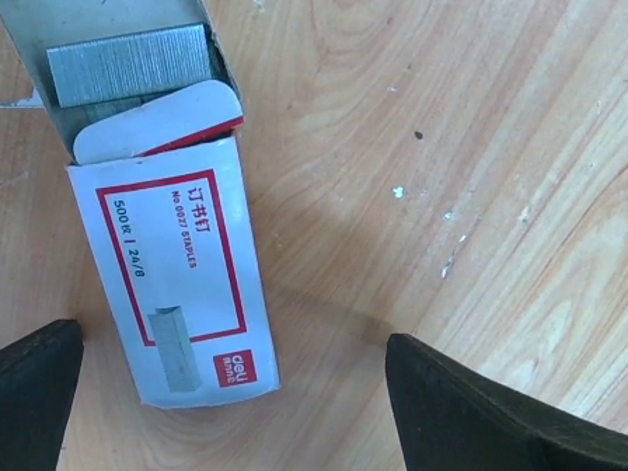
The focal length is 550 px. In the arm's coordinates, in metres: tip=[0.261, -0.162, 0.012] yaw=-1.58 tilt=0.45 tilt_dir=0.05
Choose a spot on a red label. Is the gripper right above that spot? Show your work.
Red label: pixel (234, 369)
Spot straight below the gripper: (230, 338)
Error right in the image ≈ 0.001 m
Error up in the image ≈ -0.003 m
Image right, in the arm's axes = (cos(yaw), sin(yaw)) = (cos(-1.58), sin(-1.58)) = (-0.009, -1.000)
Image up, in the arm's axes = (-sin(yaw), cos(yaw)) = (1.000, -0.009)
Move = error right × image right + error up × image up = 0.001 × (-0.009, -1.000) + (-0.003) × (1.000, -0.009) = (-0.003, -0.001) m
Target = tip + move = (0.261, -0.162) + (-0.003, -0.001) = (0.258, -0.163) m
Distance to move = √((-0.003)² + (-0.001)²) = 0.003 m
Lined up (within 0.02 m)? 0.003 < 0.02, so yes
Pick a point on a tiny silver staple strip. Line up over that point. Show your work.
Tiny silver staple strip: pixel (163, 60)
Spot straight below the gripper: (230, 338)
Error right in the image ≈ -0.016 m
Error up in the image ≈ 0.071 m
Image right, in the arm's axes = (cos(yaw), sin(yaw)) = (cos(-1.58), sin(-1.58)) = (-0.009, -1.000)
Image up, in the arm's axes = (-sin(yaw), cos(yaw)) = (1.000, -0.009)
Move = error right × image right + error up × image up = -0.016 × (-0.009, -1.000) + 0.071 × (1.000, -0.009) = (0.071, 0.015) m
Target = tip + move = (0.261, -0.162) + (0.071, 0.015) = (0.332, -0.147) m
Distance to move = √(0.071² + 0.015²) = 0.073 m
Lined up before the move (within 0.02 m)? 0.073 ≥ 0.02, so no
